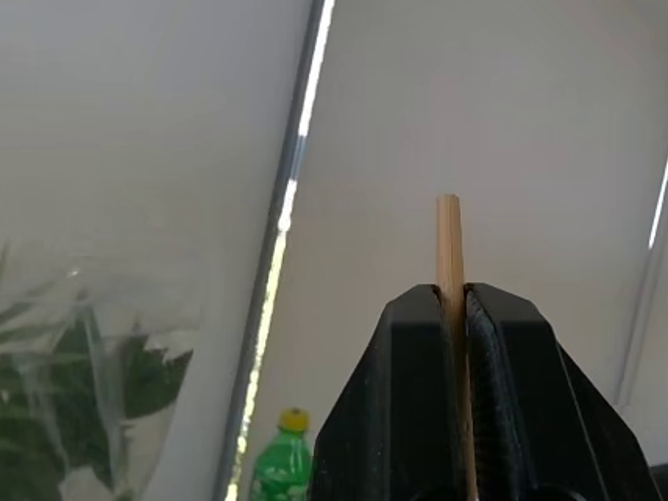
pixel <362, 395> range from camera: 7.0 cm
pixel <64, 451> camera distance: 39.8 cm
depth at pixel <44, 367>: 39.3 cm
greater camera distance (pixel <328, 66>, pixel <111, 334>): pixel <328, 66>
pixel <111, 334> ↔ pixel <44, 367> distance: 4.4 cm
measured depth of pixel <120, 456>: 42.0 cm
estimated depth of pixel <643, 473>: 6.1 cm
